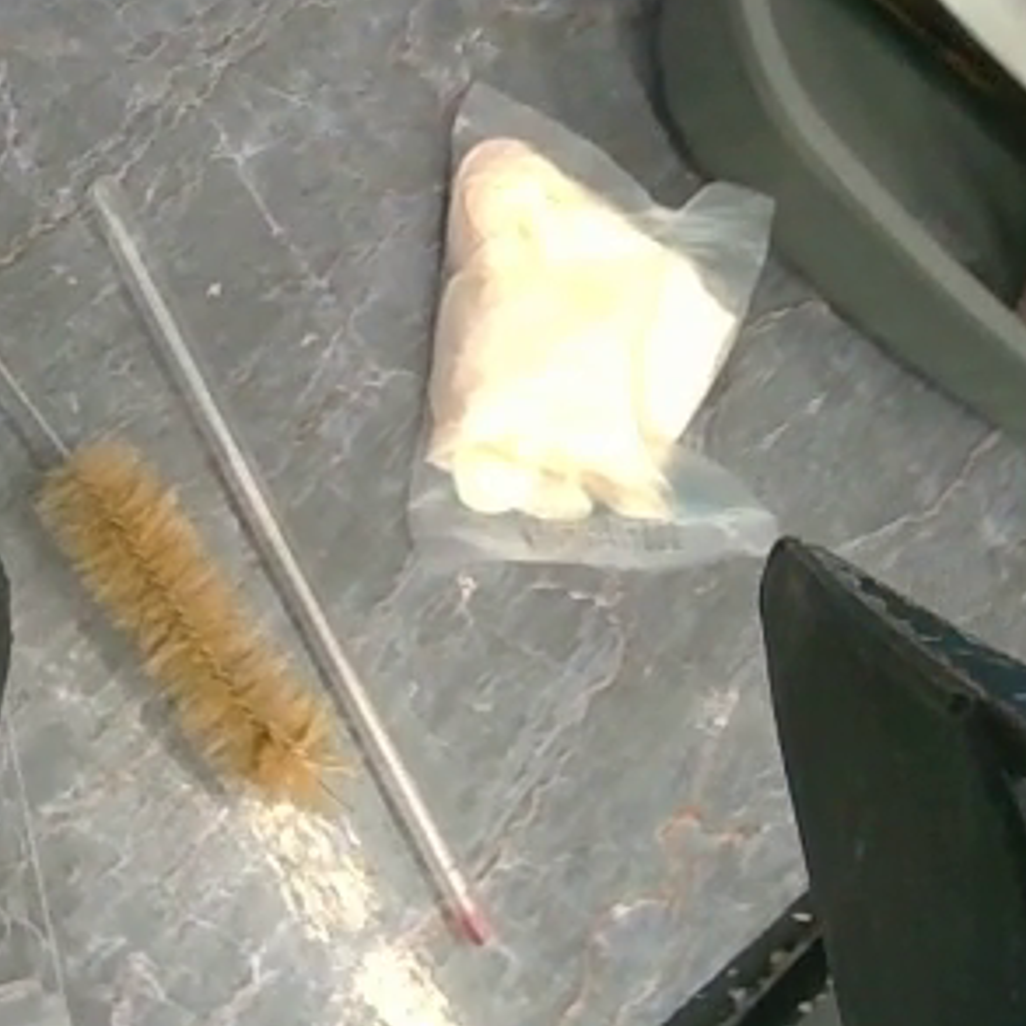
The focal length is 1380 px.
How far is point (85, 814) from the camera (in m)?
0.296
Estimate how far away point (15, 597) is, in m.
0.297
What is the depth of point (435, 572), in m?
0.342
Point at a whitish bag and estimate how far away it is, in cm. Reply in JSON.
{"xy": [593, 302], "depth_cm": 34.8}
